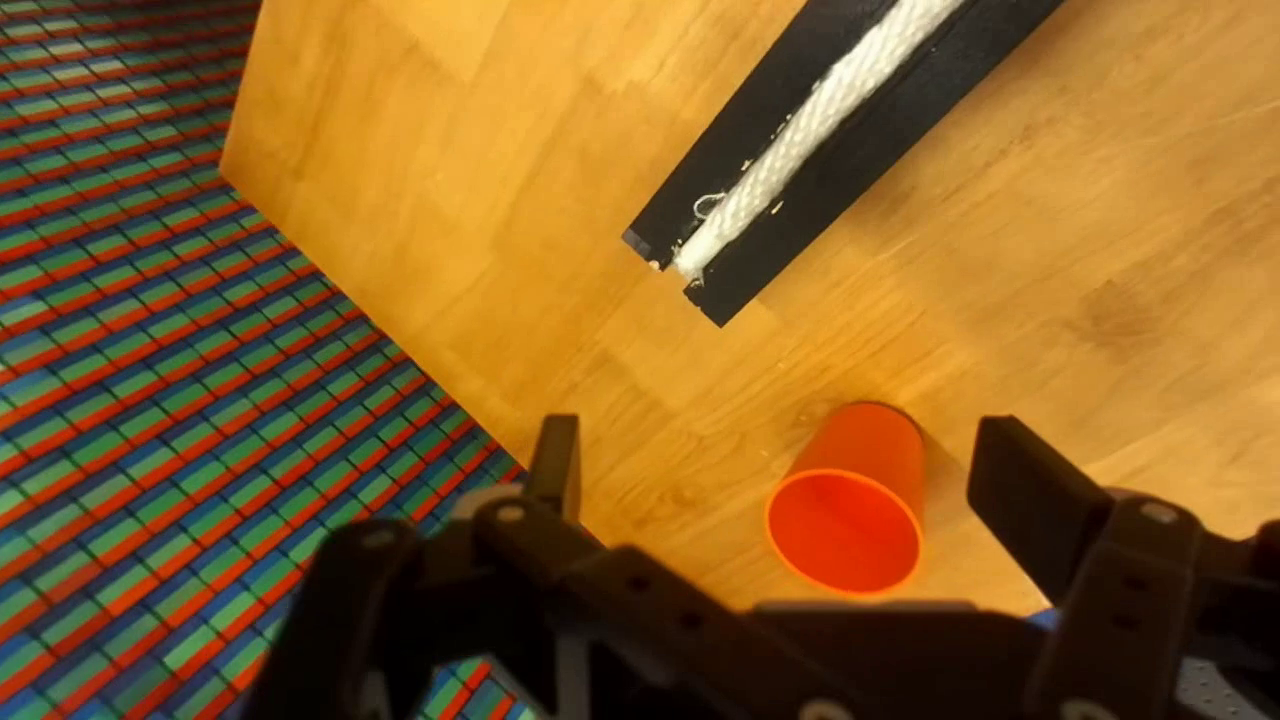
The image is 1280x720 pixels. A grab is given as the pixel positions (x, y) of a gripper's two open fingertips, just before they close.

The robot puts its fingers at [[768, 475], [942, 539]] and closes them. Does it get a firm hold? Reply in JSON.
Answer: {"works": true}

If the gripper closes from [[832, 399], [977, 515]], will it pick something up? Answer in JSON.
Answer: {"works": false, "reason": "slips"}

